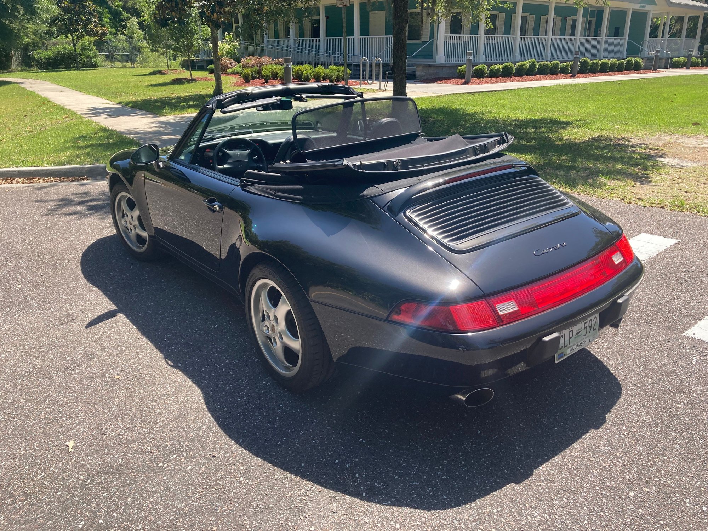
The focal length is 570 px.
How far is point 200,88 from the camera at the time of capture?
2195 cm

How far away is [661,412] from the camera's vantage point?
9.58 ft

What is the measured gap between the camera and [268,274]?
3.05 metres

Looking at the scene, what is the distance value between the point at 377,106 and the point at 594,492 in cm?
248

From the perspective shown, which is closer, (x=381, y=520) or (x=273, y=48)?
(x=381, y=520)

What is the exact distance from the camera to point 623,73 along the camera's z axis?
1247 inches

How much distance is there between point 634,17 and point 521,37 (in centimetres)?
1618

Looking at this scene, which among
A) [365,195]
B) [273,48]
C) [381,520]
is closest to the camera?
[381,520]

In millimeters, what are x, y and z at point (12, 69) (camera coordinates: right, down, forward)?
(-23867, -13672, 39875)

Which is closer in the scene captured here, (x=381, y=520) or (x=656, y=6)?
(x=381, y=520)

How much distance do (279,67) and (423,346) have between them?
23.7m

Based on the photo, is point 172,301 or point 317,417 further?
point 172,301

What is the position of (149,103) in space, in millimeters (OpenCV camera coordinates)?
(-6093, -4827, 17000)

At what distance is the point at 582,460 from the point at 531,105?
15066mm

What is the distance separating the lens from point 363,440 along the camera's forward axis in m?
2.79

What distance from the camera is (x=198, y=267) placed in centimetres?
402

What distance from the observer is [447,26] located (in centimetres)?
2947

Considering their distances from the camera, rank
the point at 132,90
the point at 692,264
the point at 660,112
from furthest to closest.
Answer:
the point at 132,90 → the point at 660,112 → the point at 692,264

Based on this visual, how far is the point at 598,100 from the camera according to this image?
689 inches

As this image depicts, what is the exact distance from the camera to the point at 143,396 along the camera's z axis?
3209mm

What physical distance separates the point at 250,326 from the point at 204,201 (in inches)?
36.6

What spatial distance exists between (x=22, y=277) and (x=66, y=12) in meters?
45.1

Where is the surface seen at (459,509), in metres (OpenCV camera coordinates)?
(0.43, 1.00, 2.34)
